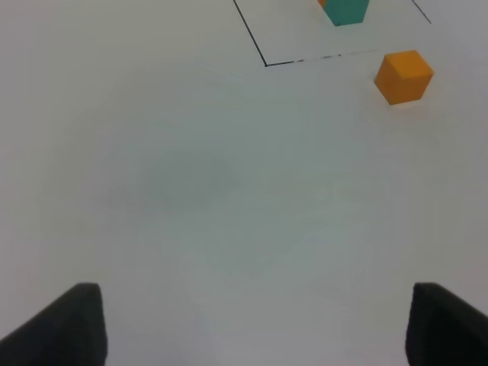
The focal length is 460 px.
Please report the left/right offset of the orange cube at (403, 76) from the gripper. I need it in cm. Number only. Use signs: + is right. 15.6
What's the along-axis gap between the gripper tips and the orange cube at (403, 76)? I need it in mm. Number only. 375
